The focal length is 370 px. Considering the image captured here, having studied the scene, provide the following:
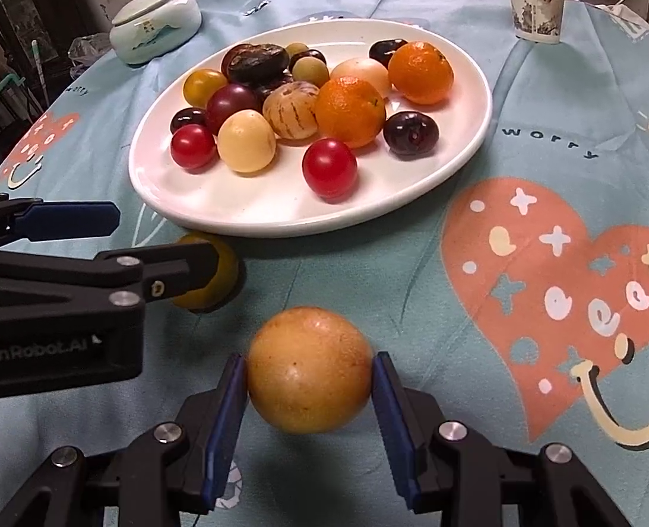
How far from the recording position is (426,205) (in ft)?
0.64

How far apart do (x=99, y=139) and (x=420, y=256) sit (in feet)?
1.11

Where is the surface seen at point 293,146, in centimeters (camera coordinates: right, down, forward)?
(-2.1, -7.8, 23.4)

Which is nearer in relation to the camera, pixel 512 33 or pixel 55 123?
pixel 512 33

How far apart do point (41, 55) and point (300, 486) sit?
188.8 cm

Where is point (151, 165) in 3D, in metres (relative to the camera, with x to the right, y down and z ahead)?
(-0.121, -0.070, 0.230)

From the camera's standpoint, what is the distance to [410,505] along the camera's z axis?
6.4 cm

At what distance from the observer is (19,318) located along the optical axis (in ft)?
0.18

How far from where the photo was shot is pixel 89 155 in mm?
301

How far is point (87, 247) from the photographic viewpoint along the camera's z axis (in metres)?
0.23

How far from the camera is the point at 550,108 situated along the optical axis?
0.734 feet

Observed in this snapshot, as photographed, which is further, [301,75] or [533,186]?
[301,75]

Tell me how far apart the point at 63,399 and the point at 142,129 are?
20.2 cm

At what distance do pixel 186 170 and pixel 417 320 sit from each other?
18.4 centimetres

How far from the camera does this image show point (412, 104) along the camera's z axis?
0.780 feet

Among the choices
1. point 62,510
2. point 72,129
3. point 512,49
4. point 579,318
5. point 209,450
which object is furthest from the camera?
point 72,129

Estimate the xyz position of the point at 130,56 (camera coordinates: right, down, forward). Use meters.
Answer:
(-0.265, -0.288, 0.393)

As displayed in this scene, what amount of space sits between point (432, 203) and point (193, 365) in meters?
0.15

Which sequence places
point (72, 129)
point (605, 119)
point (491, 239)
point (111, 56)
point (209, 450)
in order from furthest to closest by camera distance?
1. point (111, 56)
2. point (72, 129)
3. point (605, 119)
4. point (491, 239)
5. point (209, 450)

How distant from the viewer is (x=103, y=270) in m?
0.08

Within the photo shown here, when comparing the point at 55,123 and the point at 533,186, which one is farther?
the point at 55,123

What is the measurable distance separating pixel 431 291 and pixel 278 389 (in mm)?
93

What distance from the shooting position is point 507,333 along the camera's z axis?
152 millimetres
